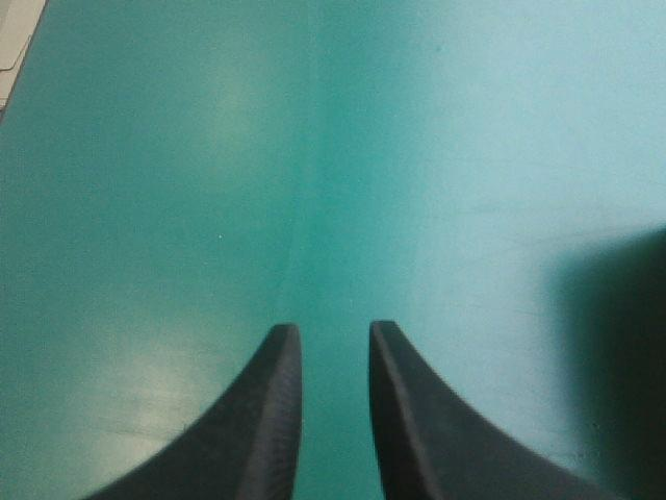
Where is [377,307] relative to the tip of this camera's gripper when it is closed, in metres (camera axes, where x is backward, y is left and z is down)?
(-0.150, -0.024, 0.012)

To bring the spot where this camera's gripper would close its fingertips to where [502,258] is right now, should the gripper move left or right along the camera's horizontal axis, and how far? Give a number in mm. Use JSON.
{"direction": "right", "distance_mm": 90}

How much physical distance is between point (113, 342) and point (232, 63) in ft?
0.59

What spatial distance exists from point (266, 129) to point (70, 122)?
122mm

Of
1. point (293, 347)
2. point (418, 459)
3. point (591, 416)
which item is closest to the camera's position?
point (418, 459)

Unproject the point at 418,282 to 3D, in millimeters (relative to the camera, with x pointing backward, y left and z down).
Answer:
(-272, -48, 31)

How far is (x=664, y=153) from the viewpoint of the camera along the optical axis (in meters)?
0.28

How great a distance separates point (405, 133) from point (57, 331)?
220 millimetres

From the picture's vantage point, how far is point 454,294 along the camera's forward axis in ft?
0.88

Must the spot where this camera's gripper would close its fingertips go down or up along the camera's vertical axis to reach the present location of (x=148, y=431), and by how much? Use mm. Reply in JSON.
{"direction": "down", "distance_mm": 72}

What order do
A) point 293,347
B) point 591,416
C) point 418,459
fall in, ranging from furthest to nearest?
point 591,416 > point 293,347 > point 418,459

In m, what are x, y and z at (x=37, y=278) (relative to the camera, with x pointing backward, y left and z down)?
(-0.289, 0.161, 0.030)

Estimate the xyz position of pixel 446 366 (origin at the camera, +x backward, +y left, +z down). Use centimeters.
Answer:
(-25.8, -5.9, 7.1)

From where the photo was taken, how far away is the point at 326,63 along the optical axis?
1.043 ft

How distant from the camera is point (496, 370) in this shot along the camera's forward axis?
0.26 meters

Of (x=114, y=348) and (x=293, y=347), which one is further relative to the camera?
(x=114, y=348)

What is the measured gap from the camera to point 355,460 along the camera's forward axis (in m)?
0.25

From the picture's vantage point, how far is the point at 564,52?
1.004 feet

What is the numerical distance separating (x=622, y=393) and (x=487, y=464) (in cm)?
22.5

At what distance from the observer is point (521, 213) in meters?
0.28

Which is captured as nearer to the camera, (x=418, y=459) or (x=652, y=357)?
(x=418, y=459)

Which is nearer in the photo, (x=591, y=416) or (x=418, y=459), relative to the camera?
(x=418, y=459)

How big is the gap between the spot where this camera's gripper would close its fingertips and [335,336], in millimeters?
149

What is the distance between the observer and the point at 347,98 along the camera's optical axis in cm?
30.9

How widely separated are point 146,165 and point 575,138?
0.808 ft

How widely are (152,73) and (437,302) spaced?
222mm

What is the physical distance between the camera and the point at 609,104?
29.3cm
